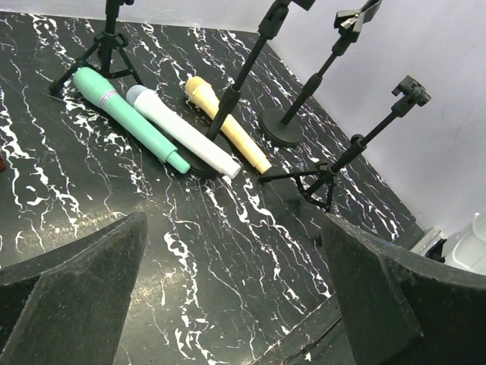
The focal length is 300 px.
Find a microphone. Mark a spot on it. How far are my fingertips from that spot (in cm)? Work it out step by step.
Where the fingertips would meet: pixel (233, 221), depth ~ 14.9 cm
Microphone: pixel (95, 87), depth ~ 46.6 cm
Ahead = object depth - fingertip depth = 46.6 - 14.9 = 31.7 cm
Right of the fingertips ~ -22.3 cm
Down from the fingertips ~ -17.1 cm
Distance = sqrt(ahead**2 + right**2 + down**2) = sqrt(31.7**2 + (-22.3)**2 + (-17.1)**2) = 42.4 cm
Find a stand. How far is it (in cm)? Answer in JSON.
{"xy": [415, 95], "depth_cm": 38.2}
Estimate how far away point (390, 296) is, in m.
0.084
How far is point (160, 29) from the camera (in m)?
0.704
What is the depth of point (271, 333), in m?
0.404
